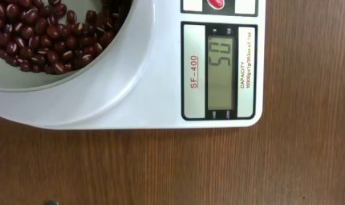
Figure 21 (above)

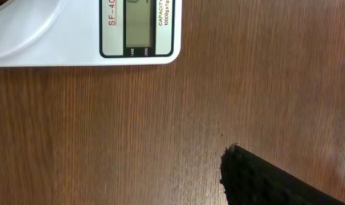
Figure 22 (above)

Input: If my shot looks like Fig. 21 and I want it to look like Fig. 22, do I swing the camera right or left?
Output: Right
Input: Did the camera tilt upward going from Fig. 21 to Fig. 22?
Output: No
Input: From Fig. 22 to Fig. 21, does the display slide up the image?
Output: No
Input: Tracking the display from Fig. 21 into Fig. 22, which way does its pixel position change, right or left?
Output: Left
